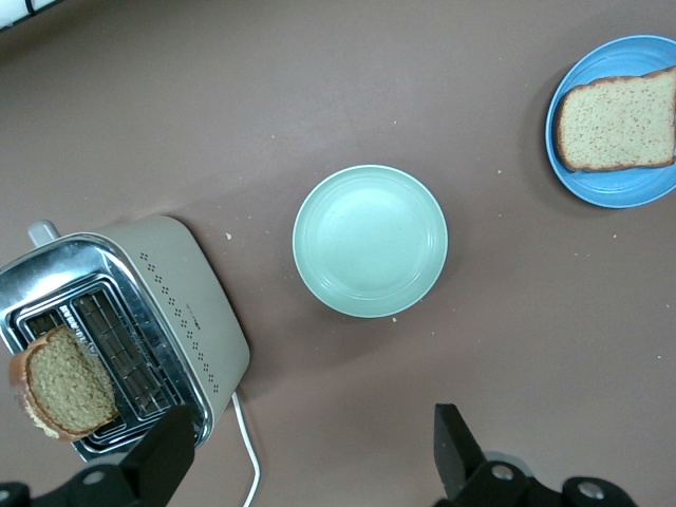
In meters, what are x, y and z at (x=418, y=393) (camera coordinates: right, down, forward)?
(0.112, 0.197, 0.594)

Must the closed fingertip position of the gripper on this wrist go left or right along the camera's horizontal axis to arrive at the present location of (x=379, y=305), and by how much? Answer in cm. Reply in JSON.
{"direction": "right", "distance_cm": 6.2}

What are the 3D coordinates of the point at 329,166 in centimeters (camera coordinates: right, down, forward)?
(-1.6, -11.9, 53.0)

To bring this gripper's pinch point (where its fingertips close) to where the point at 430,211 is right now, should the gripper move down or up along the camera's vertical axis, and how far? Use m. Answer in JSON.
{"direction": "up", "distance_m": 0.121}

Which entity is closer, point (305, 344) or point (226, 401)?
point (226, 401)

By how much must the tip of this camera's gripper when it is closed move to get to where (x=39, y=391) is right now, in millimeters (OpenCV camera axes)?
(-260, 57, 198)

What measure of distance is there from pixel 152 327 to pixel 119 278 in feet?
0.182

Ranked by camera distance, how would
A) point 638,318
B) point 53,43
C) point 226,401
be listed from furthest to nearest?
point 638,318
point 53,43
point 226,401

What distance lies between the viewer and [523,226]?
540 mm

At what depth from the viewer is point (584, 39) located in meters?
0.490

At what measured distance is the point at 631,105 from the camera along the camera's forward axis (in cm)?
47.9

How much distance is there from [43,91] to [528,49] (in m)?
0.612

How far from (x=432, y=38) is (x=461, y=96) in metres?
0.078

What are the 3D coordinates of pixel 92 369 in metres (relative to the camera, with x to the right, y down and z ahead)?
(-0.258, 0.115, 0.420)

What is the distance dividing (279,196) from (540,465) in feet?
1.816

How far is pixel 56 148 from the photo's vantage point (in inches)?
21.06

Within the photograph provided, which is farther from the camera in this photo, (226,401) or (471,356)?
(471,356)

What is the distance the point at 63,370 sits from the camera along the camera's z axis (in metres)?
0.389

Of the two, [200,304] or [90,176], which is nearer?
[200,304]

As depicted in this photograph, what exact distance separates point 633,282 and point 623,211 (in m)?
0.100

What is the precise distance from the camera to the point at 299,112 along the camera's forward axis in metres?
0.518

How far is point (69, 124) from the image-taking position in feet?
1.732

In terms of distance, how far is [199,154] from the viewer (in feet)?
1.744

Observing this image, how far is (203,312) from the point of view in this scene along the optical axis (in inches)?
18.69

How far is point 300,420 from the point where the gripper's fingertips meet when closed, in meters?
0.482

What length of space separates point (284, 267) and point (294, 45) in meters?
0.282

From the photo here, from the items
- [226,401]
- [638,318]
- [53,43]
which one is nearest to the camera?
[226,401]
